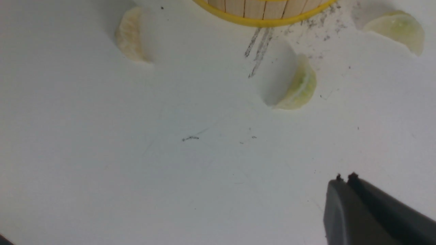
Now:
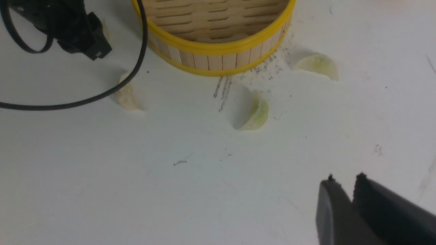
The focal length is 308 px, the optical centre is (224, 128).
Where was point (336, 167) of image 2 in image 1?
[389, 172]
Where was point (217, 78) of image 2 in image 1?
[253, 29]
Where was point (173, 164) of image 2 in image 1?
[182, 140]
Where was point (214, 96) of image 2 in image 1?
[246, 54]
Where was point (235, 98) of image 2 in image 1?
[273, 62]
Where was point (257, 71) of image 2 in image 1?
[309, 25]
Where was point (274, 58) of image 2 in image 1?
[336, 8]
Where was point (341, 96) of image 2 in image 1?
[420, 77]
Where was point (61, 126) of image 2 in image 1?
[48, 70]
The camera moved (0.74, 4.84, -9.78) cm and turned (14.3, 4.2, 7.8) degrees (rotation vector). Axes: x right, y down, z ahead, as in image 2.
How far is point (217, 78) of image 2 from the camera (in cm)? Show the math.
In image 1: (253, 29)
Lens distortion: small
Without the rotation = (253, 29) rotated by (-14.3, -4.2, -7.8) degrees = (222, 108)
Disparity in y = 108 - 78 = 30 px
Pixels from centre = 108 - 128 = -20 px
Depth = (focal length * move down - pixels from centre * move ahead) / disparity = (308 * 4.84 - (-20) * (-9.78)) / 30 = (1490.72 - 195.6) / 30 = 1295.12 / 30 = 43.2 cm
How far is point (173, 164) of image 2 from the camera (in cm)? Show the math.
In image 1: (182, 140)
Lens distortion: small
Without the rotation = (182, 140) rotated by (-14.3, -4.2, -7.8) degrees = (164, 228)
Disparity in y = 228 - 164 = 64 px
Pixels from centre = 228 - 128 = 100 px
Depth = (focal length * move down - pixels from centre * move ahead) / disparity = (308 * 4.84 - 100 * (-9.78)) / 64 = (1490.72 - (-978)) / 64 = 2468.72 / 64 = 38.6 cm
